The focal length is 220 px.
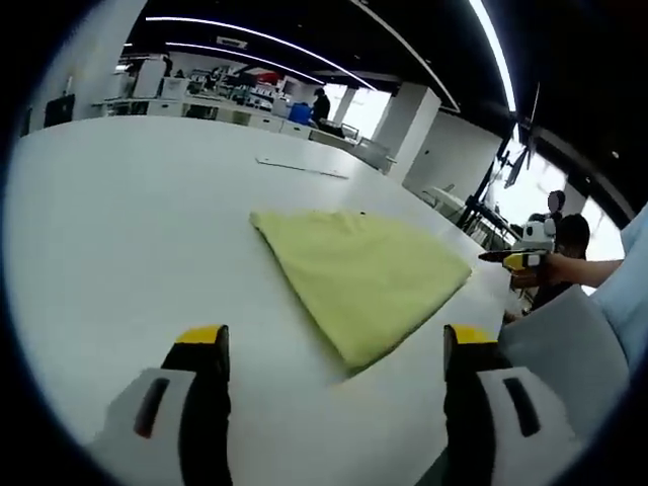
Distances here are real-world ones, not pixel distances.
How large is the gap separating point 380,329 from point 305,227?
0.166 m

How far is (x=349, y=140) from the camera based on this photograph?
10.097ft

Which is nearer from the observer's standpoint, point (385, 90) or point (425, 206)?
point (425, 206)

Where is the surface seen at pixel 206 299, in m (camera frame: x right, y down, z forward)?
(-0.101, 0.049, 0.141)

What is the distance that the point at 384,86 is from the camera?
4.701m

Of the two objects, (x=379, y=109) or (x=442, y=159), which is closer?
(x=442, y=159)

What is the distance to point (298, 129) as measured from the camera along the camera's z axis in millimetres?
2323

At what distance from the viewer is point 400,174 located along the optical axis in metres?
4.509

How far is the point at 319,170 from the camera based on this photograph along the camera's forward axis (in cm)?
59.4

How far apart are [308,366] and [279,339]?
0.029m

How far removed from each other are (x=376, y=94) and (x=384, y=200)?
19.800 ft

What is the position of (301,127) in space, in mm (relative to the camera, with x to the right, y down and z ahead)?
(-398, -1328, 2325)

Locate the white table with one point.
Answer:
(120, 213)

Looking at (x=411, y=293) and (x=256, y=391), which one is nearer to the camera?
(x=256, y=391)

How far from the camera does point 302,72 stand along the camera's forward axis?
17.018 ft

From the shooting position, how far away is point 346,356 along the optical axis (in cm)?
14.9

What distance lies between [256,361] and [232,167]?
376 millimetres

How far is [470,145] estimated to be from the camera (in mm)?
3915
